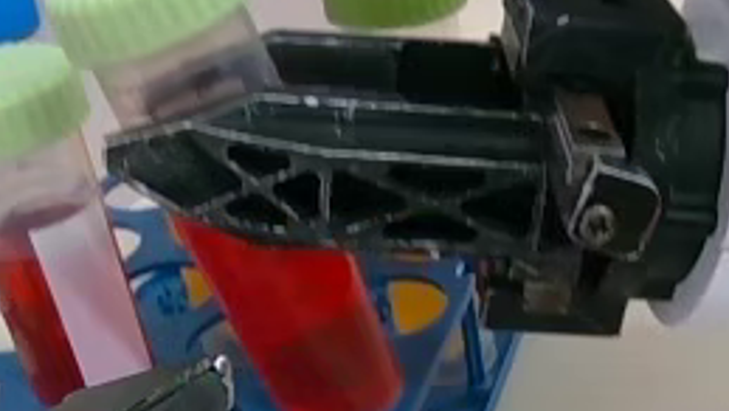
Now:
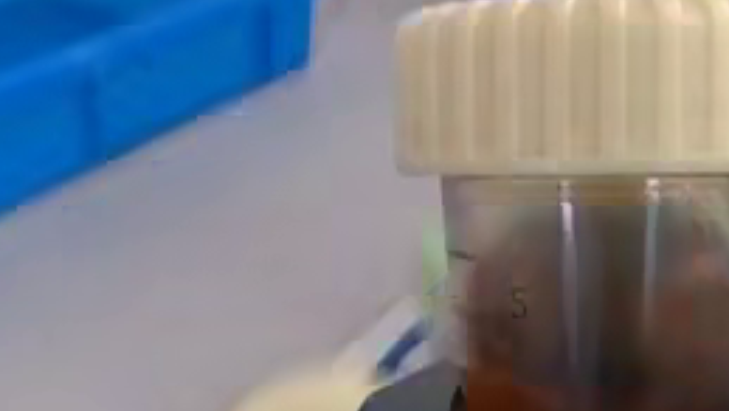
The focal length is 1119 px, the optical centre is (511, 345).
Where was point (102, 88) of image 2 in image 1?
out of view
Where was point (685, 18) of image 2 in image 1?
moved
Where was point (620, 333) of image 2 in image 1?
moved
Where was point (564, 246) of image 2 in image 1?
moved
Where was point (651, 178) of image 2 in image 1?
moved
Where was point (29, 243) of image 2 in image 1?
out of view
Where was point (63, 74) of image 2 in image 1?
out of view
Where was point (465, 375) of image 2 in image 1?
on the gripper
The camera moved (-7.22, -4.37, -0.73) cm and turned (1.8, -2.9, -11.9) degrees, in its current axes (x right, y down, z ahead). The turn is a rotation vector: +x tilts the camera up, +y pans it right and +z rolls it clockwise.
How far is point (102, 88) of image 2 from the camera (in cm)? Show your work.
In image 1: out of view, so can't triangulate
Depth ≈ 48.9 cm
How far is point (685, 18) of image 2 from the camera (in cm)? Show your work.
In image 1: it moved, so can't triangulate
Depth ≈ 7.4 cm
